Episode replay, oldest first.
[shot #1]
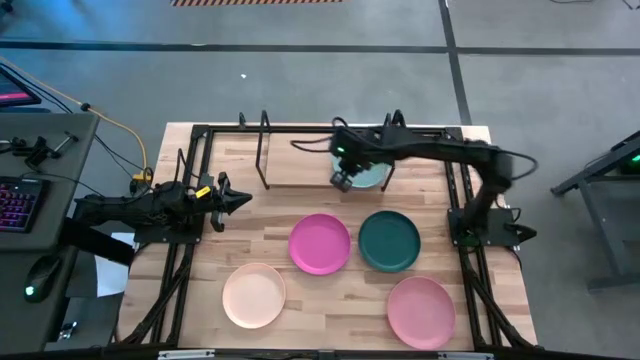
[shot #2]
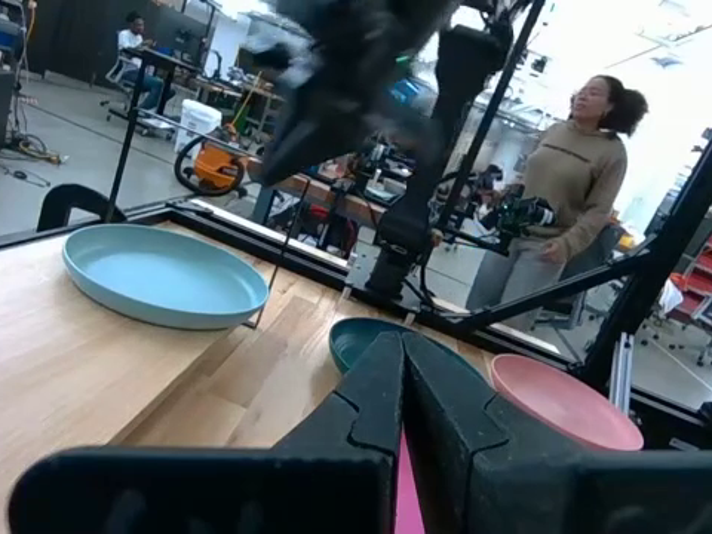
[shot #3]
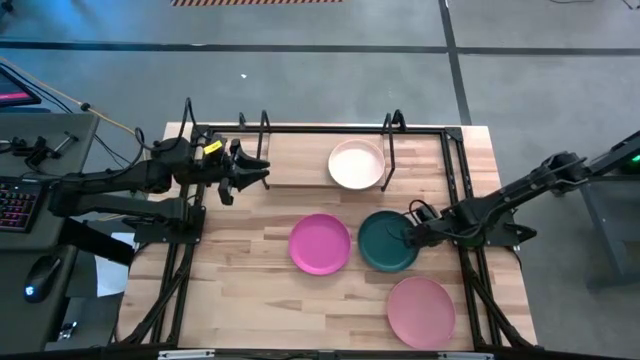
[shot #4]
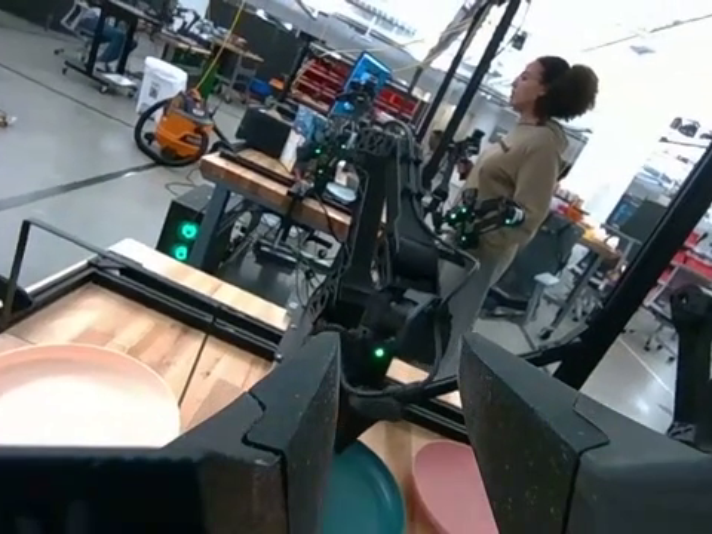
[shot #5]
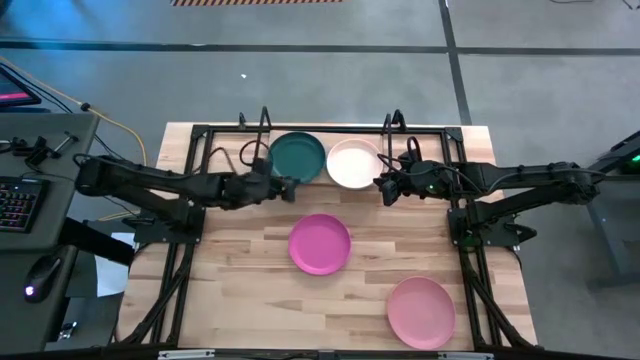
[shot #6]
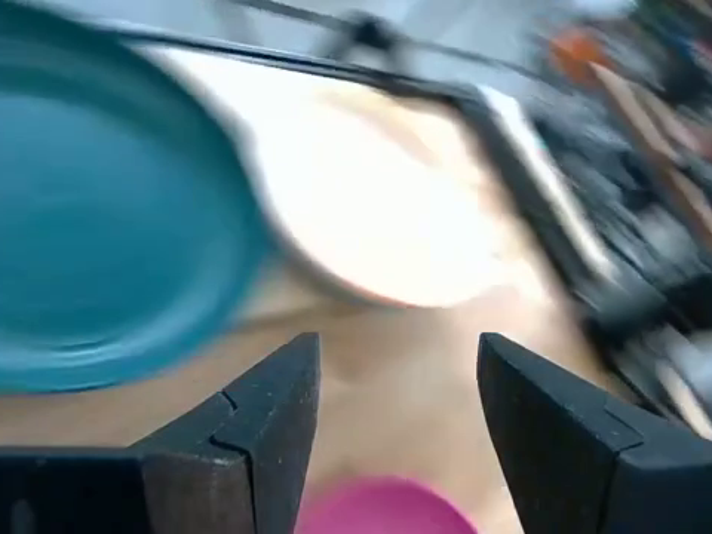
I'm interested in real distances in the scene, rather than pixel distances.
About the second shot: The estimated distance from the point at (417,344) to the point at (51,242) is 19.9 in.
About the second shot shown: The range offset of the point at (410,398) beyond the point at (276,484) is 2.1 in.
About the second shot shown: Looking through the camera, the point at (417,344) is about 3.8 in away.
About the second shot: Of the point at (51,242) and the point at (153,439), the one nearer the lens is the point at (153,439).
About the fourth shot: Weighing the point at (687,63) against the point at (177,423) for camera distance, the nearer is the point at (177,423).
